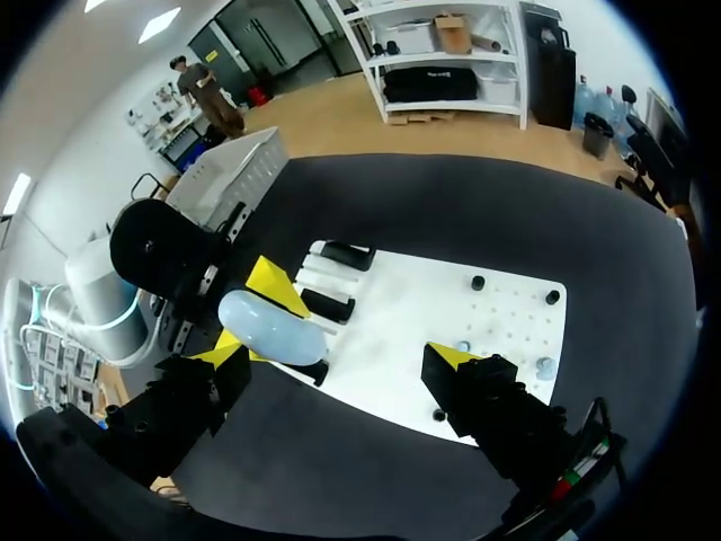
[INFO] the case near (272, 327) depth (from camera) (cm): 9.6
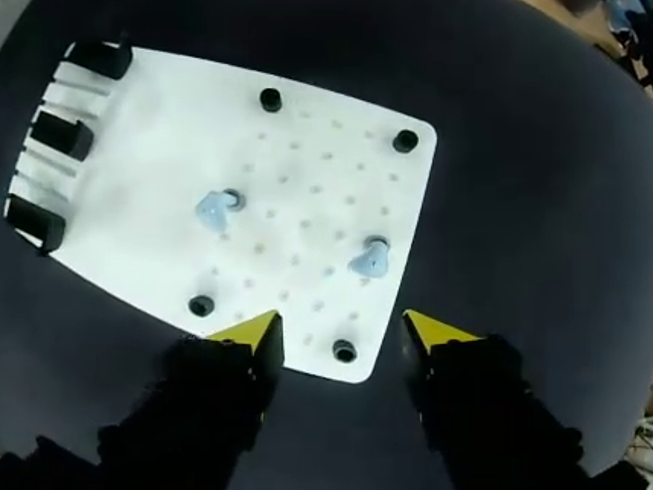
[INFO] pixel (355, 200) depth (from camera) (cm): 17.6
